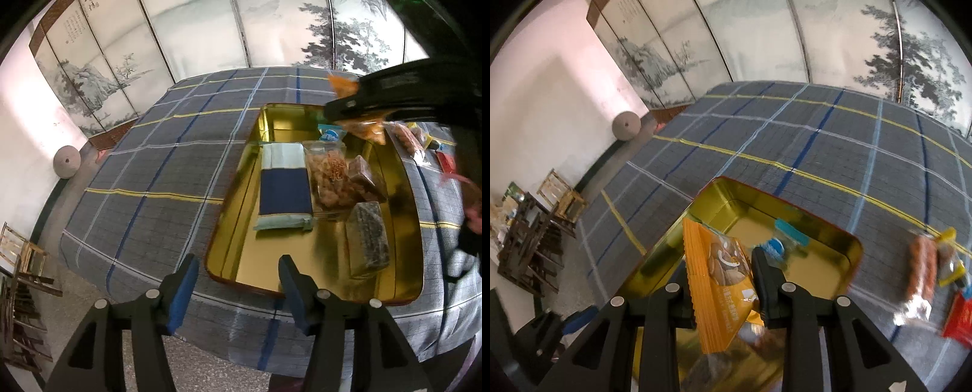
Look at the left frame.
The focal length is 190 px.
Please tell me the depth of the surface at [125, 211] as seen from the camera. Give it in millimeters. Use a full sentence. Seen from the camera, the surface at [125, 211] lies at a depth of 245 millimeters.
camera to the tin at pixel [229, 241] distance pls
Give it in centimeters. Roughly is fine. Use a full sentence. The distance between the lens and the tin at pixel [229, 241] is 18 centimeters.
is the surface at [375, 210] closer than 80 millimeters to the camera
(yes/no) no
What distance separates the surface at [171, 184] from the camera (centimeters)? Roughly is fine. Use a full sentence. Relative to the camera, the surface at [171, 184] sits at a depth of 25 centimeters.
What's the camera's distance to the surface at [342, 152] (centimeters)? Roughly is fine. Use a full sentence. Seen from the camera, the surface at [342, 152] lies at a depth of 20 centimeters.
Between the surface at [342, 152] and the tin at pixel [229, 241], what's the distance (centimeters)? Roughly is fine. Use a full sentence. Going straight from the surface at [342, 152] to the tin at pixel [229, 241] covers 17 centimeters.
